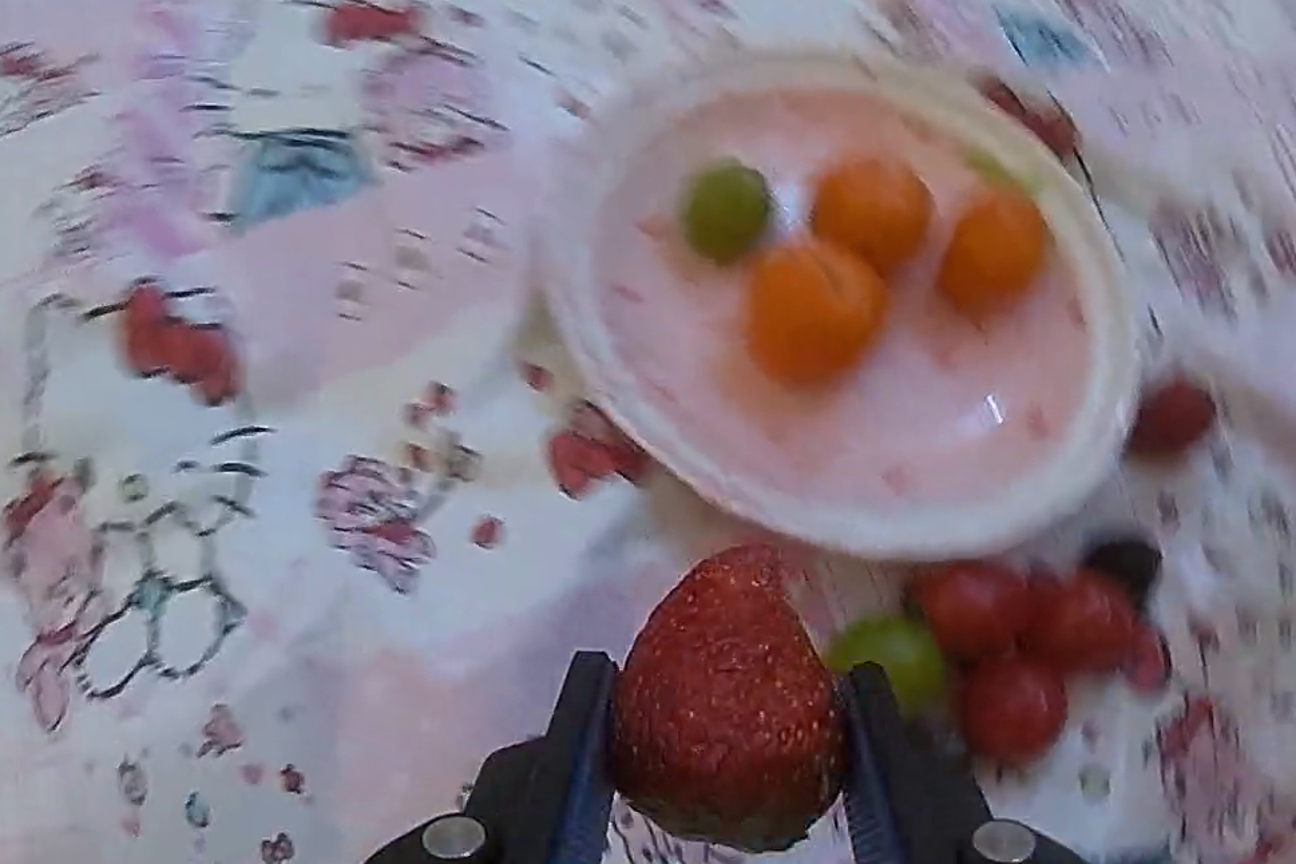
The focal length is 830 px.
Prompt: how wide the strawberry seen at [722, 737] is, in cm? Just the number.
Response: 2.9

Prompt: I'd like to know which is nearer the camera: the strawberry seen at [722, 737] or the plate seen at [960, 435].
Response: strawberry

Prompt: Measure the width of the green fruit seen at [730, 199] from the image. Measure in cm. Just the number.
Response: 2.9

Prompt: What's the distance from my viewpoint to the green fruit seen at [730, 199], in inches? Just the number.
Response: 10.0

